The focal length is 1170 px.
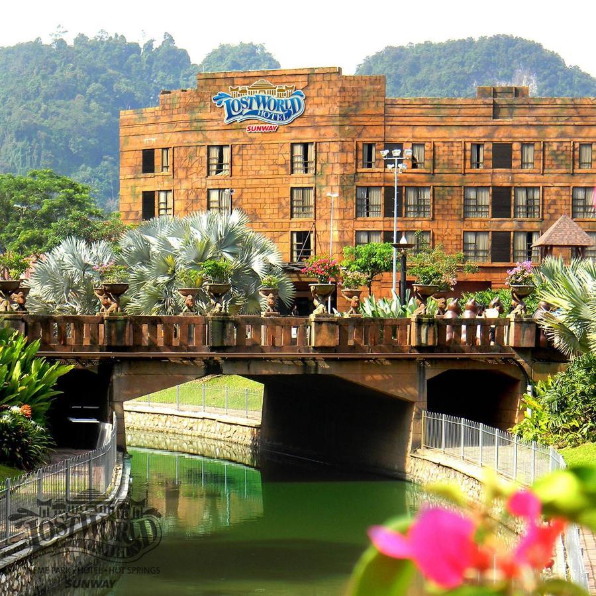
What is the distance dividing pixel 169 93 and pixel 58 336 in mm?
43180

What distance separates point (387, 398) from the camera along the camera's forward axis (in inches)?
1356

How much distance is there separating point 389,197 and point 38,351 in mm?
40363

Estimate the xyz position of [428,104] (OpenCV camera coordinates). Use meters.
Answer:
(7.41, -11.03, 66.38)

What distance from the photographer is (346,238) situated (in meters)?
66.8

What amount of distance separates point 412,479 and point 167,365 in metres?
7.28

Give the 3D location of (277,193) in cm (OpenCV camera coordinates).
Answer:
(-120, -601, 6712)

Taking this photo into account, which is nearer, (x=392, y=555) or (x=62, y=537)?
(x=392, y=555)

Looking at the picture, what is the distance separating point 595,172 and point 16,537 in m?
54.7

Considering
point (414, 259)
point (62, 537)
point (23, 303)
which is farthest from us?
point (414, 259)

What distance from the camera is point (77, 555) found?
1942 cm

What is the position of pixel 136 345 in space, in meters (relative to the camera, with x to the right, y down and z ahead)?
(-4.09, 1.20, 29.59)

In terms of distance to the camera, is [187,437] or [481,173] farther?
[481,173]

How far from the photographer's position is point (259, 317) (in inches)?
1203

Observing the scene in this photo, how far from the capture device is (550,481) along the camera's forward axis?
1.23 meters

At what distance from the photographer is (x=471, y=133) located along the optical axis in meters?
66.2

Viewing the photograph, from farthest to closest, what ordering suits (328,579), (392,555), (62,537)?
1. (328,579)
2. (62,537)
3. (392,555)

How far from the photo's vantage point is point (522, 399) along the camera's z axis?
31.8 m

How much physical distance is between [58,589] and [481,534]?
17.9 metres

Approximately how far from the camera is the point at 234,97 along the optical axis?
67.1m

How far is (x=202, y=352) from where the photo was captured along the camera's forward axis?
29812 millimetres

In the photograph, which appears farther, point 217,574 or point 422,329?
point 422,329

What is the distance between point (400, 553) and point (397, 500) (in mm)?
29301
